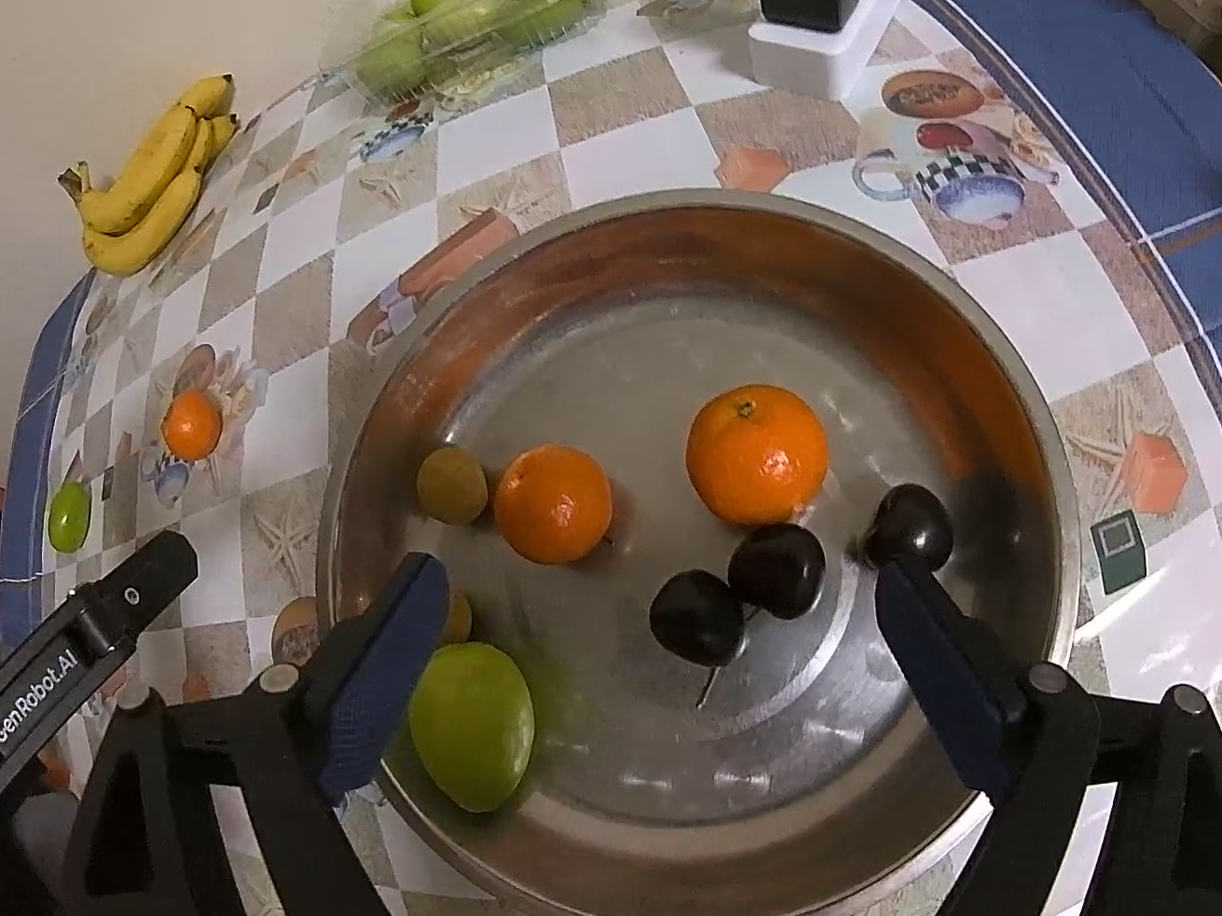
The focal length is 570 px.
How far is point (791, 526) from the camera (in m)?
0.153
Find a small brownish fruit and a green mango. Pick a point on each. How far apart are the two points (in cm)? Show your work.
Small brownish fruit: pixel (452, 483), depth ≈ 18.1 cm
Green mango: pixel (473, 728), depth ≈ 13.8 cm
Offset in the image plane ≈ 6.8 cm
Depth offset = 18.1 - 13.8 = 4.3 cm
Total distance = √(offset in the image plane² + depth offset²) = √(6.8² + 4.3²) = 8.0 cm
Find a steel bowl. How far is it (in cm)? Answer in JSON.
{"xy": [569, 248], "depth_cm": 19.3}
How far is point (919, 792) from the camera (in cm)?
12.0
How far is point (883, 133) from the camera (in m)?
0.218
